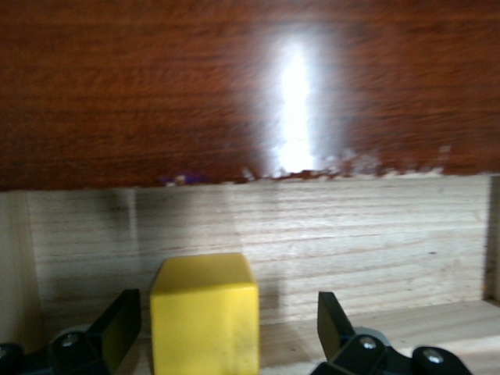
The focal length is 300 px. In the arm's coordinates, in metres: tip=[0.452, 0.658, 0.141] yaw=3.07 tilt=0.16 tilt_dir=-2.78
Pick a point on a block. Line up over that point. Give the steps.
Block: at (205, 313)
Where the gripper would land: (232, 298)
Gap right in the picture ≈ -0.013 m
Gap up in the picture ≈ 0.006 m, ignoring height (the point only appears below the landing spot because of the viewpoint)
Picture right, in the arm's axes = (cos(yaw), sin(yaw)) = (cos(3.07), sin(3.07)) = (-0.997, 0.072)
Picture up, in the arm's axes = (-sin(yaw), cos(yaw)) = (-0.072, -0.997)
Move = gap right × picture right + gap up × picture up = -0.013 × (-0.997, 0.072) + 0.006 × (-0.072, -0.997) = (0.013, -0.007) m
New position = tip + move = (0.452, 0.658) + (0.013, -0.007) = (0.465, 0.651) m
Length of the move = √(0.013² + (-0.007)²) = 0.015 m
Lined up before moving (within 0.02 m)? 0.015 < 0.02, so yes
